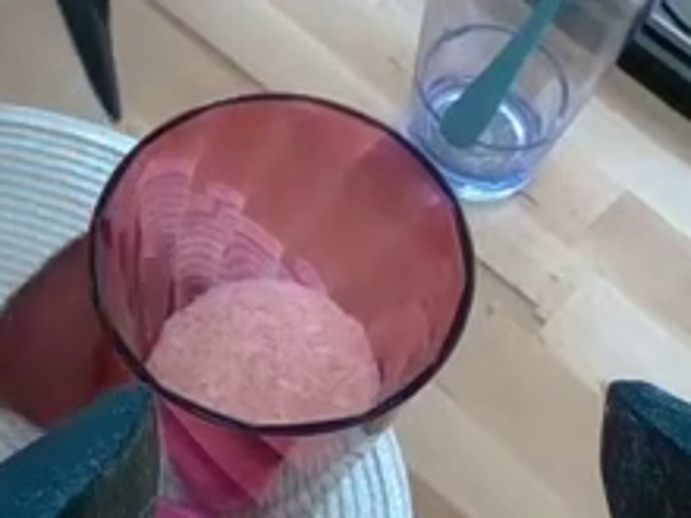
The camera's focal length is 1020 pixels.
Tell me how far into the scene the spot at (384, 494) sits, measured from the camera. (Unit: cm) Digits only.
37.3

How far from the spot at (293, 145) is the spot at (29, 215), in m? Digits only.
0.181

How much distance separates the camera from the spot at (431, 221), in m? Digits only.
0.258

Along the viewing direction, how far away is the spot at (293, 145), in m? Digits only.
0.270

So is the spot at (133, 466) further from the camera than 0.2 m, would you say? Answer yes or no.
no

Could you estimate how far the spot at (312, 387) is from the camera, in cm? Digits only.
30.9

